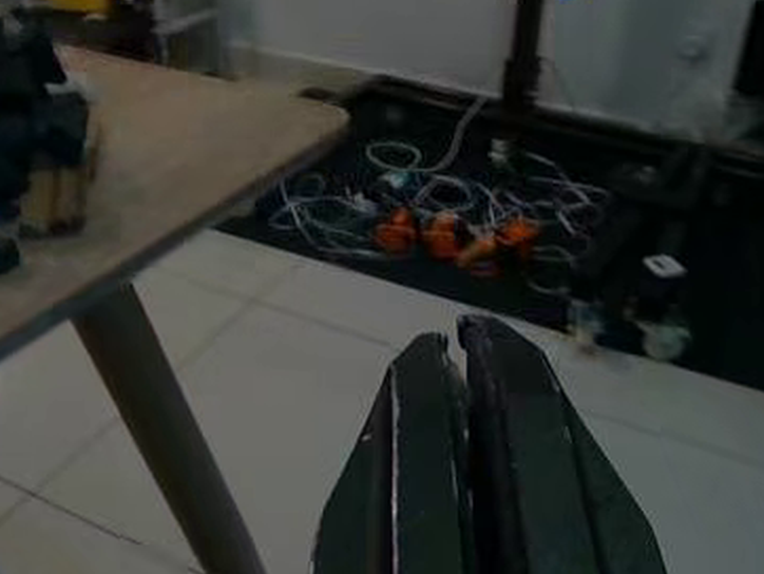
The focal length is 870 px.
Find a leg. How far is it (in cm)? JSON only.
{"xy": [117, 330], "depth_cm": 54.2}
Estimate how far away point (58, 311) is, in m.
0.377
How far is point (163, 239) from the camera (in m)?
0.427
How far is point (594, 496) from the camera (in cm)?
7.6
